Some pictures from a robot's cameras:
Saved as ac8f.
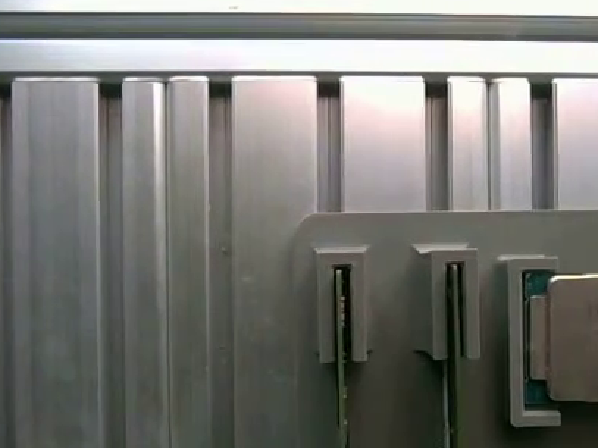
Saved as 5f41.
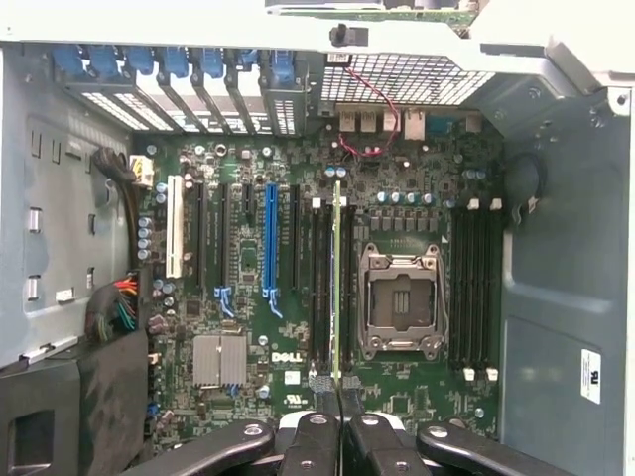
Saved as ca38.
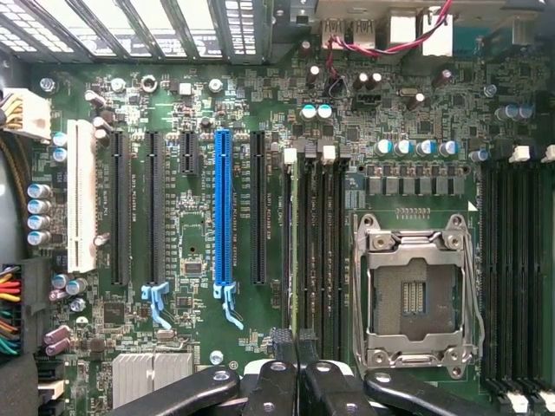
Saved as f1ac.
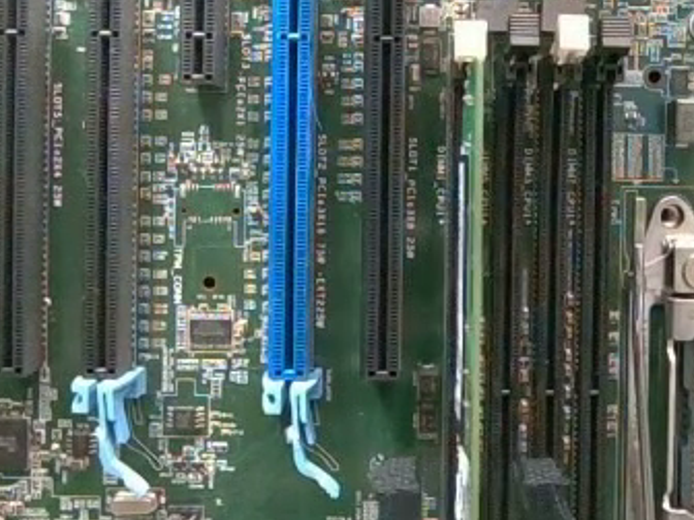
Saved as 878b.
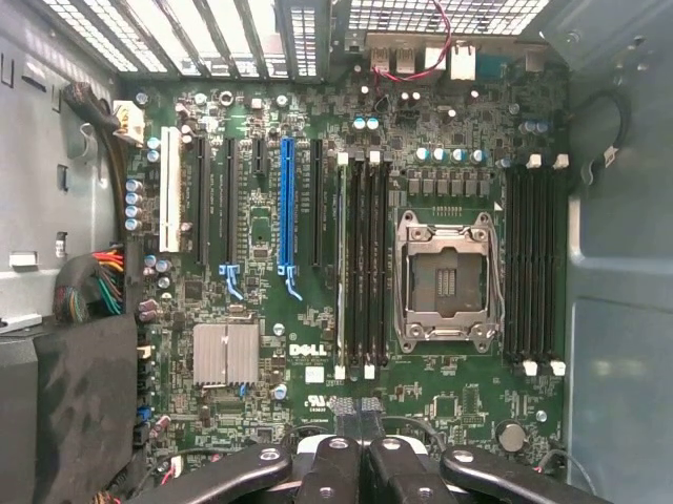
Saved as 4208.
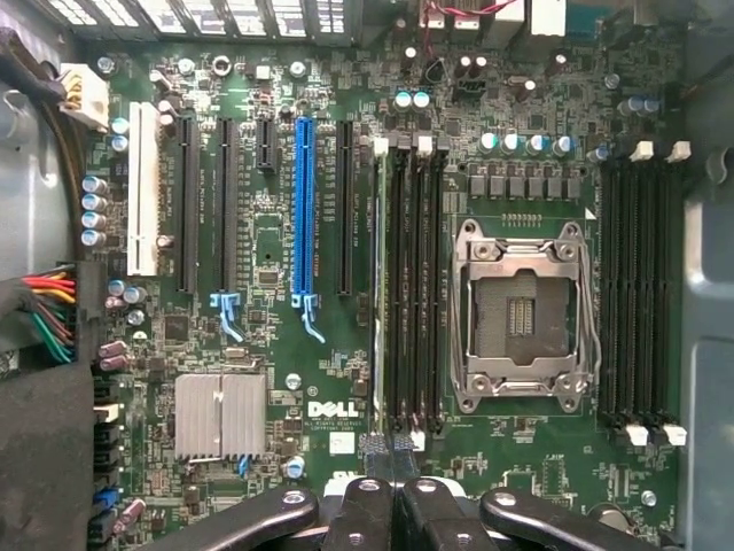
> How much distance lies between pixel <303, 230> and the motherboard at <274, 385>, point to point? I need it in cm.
8.4 cm
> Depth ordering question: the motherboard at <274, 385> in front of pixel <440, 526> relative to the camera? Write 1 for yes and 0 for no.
0
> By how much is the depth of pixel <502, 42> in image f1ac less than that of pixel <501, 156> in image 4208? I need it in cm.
6.6 cm
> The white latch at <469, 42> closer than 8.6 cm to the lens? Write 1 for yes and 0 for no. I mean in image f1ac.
0
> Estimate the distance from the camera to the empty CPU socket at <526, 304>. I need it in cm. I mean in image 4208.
24.5 cm
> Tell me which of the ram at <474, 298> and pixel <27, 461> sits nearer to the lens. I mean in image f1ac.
the ram at <474, 298>
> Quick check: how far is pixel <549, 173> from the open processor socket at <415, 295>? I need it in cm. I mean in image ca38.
11.7 cm
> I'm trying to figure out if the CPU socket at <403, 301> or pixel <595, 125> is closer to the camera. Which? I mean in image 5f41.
pixel <595, 125>
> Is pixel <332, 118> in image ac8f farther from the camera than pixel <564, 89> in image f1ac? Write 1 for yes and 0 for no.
1
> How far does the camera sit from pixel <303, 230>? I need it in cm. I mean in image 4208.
23.5 cm
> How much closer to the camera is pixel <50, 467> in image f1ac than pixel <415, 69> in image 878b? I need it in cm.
9.6 cm
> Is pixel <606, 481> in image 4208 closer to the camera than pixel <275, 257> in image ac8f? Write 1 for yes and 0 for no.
0
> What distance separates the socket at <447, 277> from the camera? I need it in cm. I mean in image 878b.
30.6 cm
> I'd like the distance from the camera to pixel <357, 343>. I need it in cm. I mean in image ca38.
21.1 cm
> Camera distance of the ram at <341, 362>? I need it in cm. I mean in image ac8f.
17.6 cm
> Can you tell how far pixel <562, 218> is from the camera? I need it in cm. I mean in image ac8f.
20.3 cm
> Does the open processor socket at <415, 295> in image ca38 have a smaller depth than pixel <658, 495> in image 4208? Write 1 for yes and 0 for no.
1
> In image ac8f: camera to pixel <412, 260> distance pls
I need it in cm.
20.4 cm
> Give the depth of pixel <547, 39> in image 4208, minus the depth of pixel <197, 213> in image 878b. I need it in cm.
-7.1 cm
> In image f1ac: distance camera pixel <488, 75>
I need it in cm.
18.2 cm
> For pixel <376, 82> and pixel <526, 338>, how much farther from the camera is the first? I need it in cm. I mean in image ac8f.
2.8 cm
